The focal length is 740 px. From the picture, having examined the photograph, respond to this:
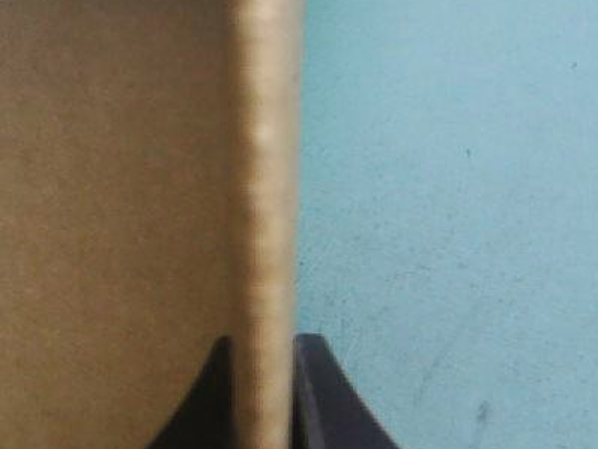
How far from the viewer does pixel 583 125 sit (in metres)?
0.443

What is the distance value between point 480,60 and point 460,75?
0.054 ft

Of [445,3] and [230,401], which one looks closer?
[230,401]

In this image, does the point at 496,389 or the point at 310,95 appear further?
the point at 310,95

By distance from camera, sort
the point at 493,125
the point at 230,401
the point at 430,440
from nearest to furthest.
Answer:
the point at 230,401 < the point at 430,440 < the point at 493,125

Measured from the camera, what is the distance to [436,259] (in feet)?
1.358

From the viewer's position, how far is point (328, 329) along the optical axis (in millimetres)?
400

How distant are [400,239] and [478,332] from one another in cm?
6.4

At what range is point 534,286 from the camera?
16.05 inches

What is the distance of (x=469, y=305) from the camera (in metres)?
0.404

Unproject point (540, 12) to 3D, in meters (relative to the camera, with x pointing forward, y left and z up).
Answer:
(0.474, -0.152, 0.134)

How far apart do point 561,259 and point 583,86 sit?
0.113 m

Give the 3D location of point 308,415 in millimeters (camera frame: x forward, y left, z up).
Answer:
(93, -1, -24)

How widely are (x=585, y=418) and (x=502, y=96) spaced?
0.187 m

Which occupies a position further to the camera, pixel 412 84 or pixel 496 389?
pixel 412 84

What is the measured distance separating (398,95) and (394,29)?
4.9cm

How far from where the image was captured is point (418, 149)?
439 millimetres

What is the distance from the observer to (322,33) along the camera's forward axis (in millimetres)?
470

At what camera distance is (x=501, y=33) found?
0.468m

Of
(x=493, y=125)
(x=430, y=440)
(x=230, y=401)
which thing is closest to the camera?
(x=230, y=401)

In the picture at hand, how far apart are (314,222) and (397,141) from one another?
0.071 metres

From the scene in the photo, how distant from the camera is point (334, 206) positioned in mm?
426

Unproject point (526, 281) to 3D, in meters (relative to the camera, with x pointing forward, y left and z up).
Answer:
(0.409, -0.122, -0.030)
